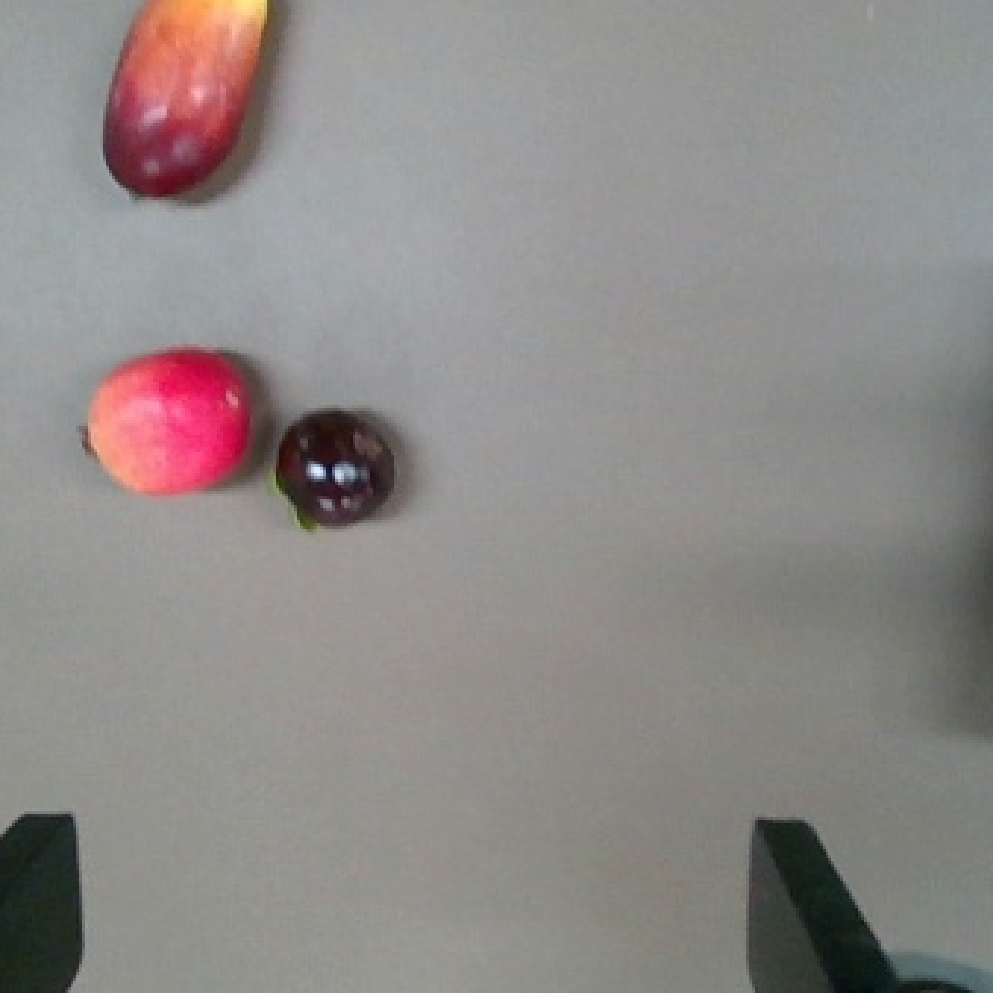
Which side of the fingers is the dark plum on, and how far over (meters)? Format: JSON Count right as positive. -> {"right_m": -0.063}
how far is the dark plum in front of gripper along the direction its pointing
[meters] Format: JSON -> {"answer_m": 0.397}
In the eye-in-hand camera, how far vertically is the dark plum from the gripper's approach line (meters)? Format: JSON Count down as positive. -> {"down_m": -0.016}
